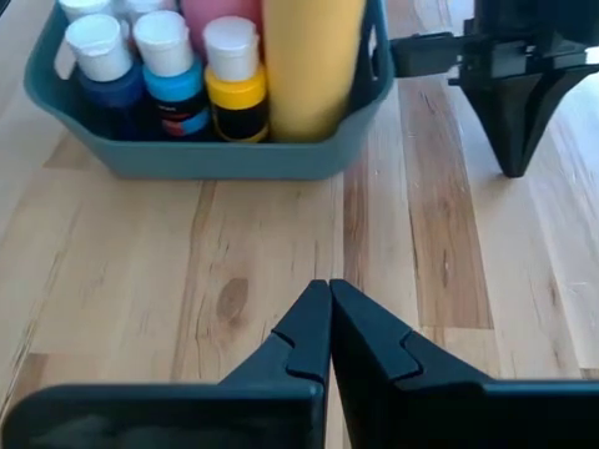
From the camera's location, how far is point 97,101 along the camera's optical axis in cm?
23.0

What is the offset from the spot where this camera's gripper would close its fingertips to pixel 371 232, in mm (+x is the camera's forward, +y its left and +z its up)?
(155, -37, 13)

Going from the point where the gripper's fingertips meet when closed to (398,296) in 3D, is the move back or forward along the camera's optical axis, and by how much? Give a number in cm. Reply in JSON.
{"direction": "forward", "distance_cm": 13.4}

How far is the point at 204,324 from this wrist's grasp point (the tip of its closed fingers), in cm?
14.5

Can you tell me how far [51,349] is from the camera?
0.223 metres

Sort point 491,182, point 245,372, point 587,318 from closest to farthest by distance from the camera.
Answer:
point 245,372 < point 587,318 < point 491,182

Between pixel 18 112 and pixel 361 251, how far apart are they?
28.4cm

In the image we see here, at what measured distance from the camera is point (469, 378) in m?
0.058

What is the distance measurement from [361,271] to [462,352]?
2.86 inches

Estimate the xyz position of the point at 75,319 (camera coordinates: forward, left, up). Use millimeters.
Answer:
(232, 130, -55)

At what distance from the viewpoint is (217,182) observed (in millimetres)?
281

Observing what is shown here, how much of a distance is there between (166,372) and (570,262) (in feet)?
0.834

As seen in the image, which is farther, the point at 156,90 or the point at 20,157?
the point at 20,157

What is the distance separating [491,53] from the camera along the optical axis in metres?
0.239

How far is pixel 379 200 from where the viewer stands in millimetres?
277

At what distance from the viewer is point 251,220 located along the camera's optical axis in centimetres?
26.7

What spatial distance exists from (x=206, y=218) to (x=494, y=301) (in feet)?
0.614

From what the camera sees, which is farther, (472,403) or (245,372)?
(245,372)

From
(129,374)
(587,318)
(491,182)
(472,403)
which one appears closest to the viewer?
(472,403)

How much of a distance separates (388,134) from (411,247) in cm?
9.5

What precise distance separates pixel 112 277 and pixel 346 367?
204 mm

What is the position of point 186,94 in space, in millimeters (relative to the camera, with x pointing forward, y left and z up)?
(230, 65, 75)

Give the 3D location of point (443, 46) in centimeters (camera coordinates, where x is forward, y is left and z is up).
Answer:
(23.9, -8.6, 10.6)

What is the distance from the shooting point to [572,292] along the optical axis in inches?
9.68

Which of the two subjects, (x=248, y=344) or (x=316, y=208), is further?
(x=316, y=208)

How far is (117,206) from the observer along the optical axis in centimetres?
27.0

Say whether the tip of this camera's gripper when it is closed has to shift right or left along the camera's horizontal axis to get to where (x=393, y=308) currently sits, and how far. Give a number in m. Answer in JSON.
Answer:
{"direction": "right", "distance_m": 0.046}
